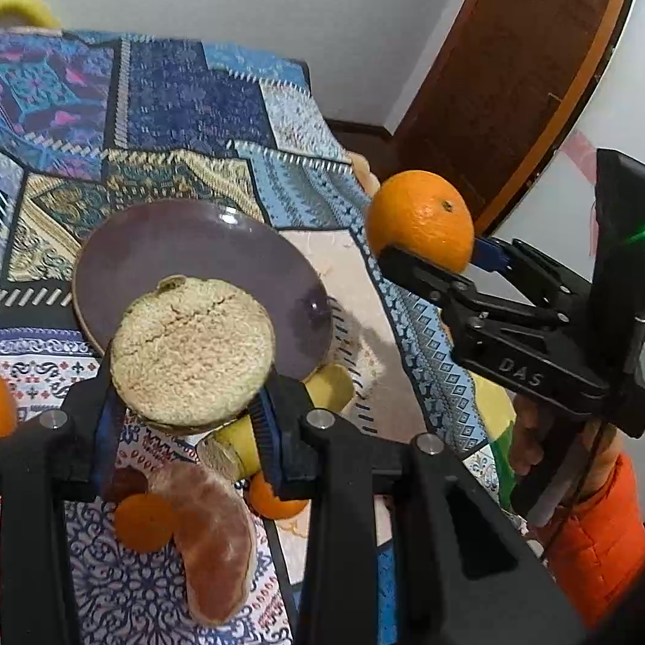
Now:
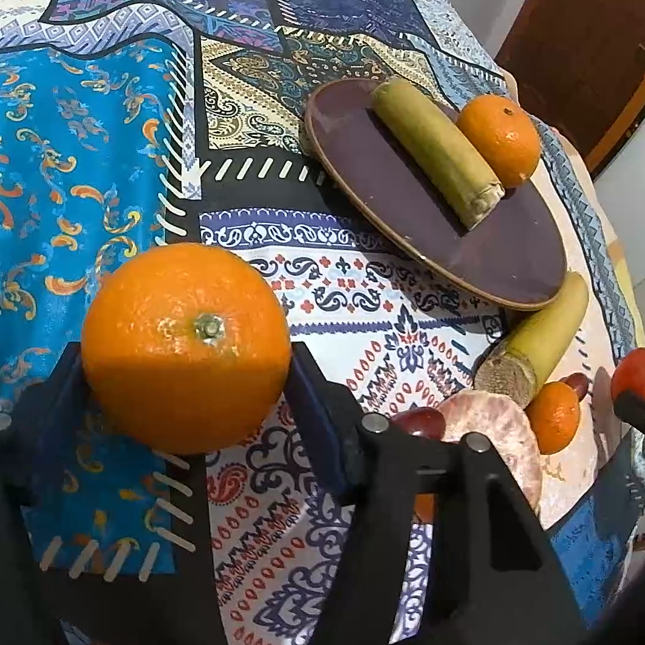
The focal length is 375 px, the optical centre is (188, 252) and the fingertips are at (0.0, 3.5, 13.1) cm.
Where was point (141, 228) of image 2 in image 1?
out of view
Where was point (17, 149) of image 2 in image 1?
out of view
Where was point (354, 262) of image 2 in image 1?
[88, 365]
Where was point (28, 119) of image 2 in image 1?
out of view
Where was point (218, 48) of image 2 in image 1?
[41, 184]
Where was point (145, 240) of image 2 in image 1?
out of view
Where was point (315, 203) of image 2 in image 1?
[69, 322]
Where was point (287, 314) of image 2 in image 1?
[31, 398]
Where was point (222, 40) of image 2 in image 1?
[48, 175]
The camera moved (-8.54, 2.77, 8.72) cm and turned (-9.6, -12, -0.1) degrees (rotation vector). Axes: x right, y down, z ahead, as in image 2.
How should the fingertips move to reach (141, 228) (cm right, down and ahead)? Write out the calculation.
Match in image 1: out of view, so can't triangulate
Depth ≈ 14.4 cm
Right of the camera = (x - centre x) · depth / focal length = (141 - 188) · 14.4 / 375 = -1.8 cm
Down from the camera = (y - centre y) · depth / focal length = (228 - 252) · 14.4 / 375 = -0.9 cm
From the fingertips = (right, down, depth) - fingertips = (-1.8, -0.9, 14.4) - (0.0, 3.5, 13.1) = (-1.8, -4.4, 1.3) cm
Would the fingertips close on that exact spot? no
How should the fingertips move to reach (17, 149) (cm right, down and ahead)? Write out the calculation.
Match in image 1: out of view, so can't triangulate
Depth ≈ 14.1 cm
Right of the camera ≈ -7.2 cm
Down from the camera ≈ -4.3 cm
From the fingertips = (right, down, depth) - fingertips = (-7.2, -4.3, 14.1) - (0.0, 3.5, 13.1) = (-7.2, -7.8, 1.0) cm
Would the fingertips close on that exact spot? no
